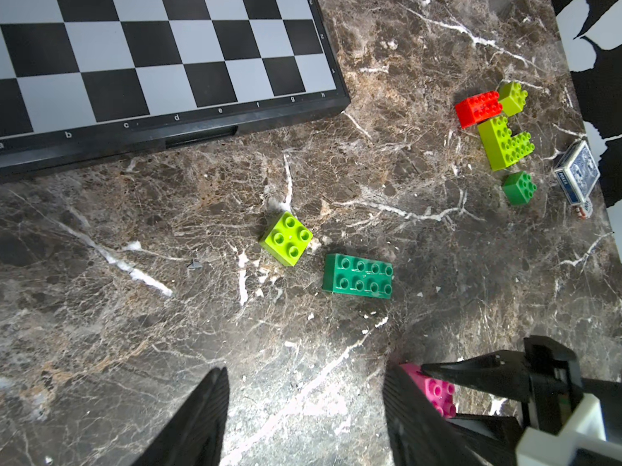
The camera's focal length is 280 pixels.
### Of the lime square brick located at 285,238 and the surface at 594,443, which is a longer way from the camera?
the lime square brick located at 285,238

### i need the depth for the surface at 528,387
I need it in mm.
205 mm

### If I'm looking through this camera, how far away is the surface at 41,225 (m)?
0.174 m

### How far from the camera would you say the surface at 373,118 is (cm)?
30.8 cm

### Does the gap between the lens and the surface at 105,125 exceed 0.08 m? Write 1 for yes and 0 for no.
1

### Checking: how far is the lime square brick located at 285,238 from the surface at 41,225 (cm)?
16.3 cm

